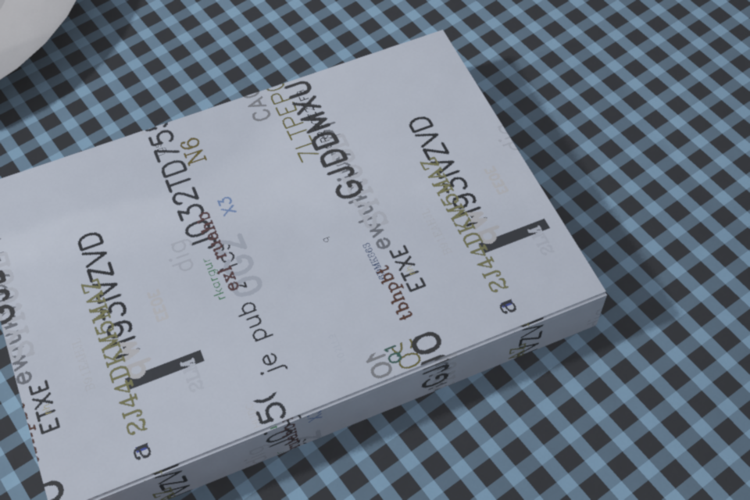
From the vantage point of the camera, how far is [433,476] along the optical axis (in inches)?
13.39

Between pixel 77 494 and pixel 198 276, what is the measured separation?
0.082 meters

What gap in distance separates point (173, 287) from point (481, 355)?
0.351ft

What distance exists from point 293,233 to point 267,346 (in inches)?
1.75

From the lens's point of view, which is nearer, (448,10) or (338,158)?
(338,158)

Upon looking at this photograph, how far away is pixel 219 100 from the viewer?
0.425 meters

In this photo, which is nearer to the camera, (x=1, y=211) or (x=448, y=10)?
(x=1, y=211)

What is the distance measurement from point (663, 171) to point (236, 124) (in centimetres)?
16.5

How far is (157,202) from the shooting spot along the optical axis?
37.1 centimetres

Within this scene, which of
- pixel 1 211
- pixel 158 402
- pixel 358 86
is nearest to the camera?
pixel 158 402

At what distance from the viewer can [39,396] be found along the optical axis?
13.12 inches

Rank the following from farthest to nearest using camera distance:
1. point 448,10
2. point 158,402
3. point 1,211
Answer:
point 448,10 → point 1,211 → point 158,402

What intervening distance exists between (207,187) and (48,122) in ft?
0.298

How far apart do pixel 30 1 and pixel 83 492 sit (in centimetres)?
22.7

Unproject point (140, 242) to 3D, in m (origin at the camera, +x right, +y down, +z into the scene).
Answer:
(-0.082, -0.003, 0.363)

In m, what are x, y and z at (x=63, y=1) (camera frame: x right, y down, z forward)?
(-0.130, -0.104, 0.433)

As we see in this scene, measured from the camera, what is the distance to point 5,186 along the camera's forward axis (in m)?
0.377

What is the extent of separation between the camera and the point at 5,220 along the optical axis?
369mm

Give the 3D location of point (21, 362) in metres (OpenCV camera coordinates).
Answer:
(-0.116, 0.037, 0.340)

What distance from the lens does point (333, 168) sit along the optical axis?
0.377 m

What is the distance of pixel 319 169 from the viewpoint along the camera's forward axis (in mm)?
377

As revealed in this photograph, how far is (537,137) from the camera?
0.411 m
